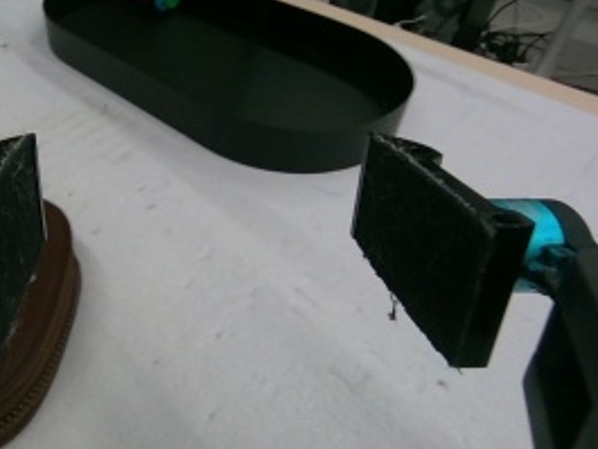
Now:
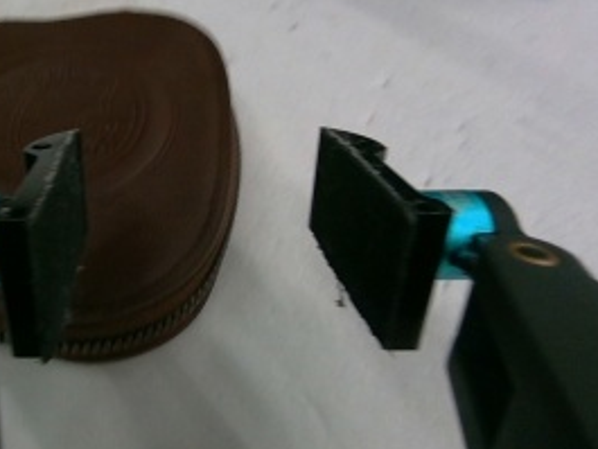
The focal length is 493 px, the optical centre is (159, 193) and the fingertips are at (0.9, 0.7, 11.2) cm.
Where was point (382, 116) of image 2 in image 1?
[198, 281]
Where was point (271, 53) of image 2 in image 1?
[129, 226]
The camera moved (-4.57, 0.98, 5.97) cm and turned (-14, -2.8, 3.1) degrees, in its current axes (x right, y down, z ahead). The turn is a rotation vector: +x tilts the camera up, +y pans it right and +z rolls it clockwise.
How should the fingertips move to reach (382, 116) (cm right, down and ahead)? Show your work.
In image 1: (198, 281)
Lens distortion: small
Corrected for the turn = (198, 281) rotated by (14, 2.8, -3.1) degrees = (223, 157)
Shift in x = 223 - 382 = -159 px
Pixels from centre = 223 - 159 = 64 px
Depth = (focal length × move right - pixels from centre × move ahead) / shift = (493 × (-4.57) - 64 × 5.97) / (-159) = (-2253.01 - 382.08) / (-159) = -2635.09 / (-159) = 16.6 cm
Right of the camera = (x - centre x) × depth / focal length = (382 - 159) × 16.6 / 493 = 7.5 cm
Down from the camera = (y - centre y) × depth / focal length = (116 - 193) × 16.6 / 493 = -2.6 cm
Offset = (right, down, depth) - fingertips = (7.5, -2.6, 16.6) - (0.9, 0.7, 11.2) = (6.6, -3.3, 5.4) cm
If I closed now, would that point be between the fingertips? no
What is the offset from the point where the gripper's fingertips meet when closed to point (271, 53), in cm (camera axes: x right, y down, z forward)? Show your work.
In image 1: (129, 226)
Lens distortion: small
Corrected for the turn = (129, 226) rotated by (14, 2.8, -3.1) degrees = (152, 106)
Shift in x = 152 - 271 = -119 px
Pixels from centre = 152 - 159 = -7 px
Depth = (focal length × move right - pixels from centre × move ahead) / shift = (493 × (-4.57) - (-7) × 5.97) / (-119) = (-2253.01 - (-41.79)) / (-119) = -2211.22 / (-119) = 18.6 cm
Right of the camera = (x - centre x) × depth / focal length = (271 - 159) × 18.6 / 493 = 4.2 cm
Down from the camera = (y - centre y) × depth / focal length = (53 - 193) × 18.6 / 493 = -5.3 cm
Offset = (right, down, depth) - fingertips = (4.2, -5.3, 18.6) - (0.9, 0.7, 11.2) = (3.3, -6.0, 7.4) cm
If I closed now, would that point be between the fingertips? no
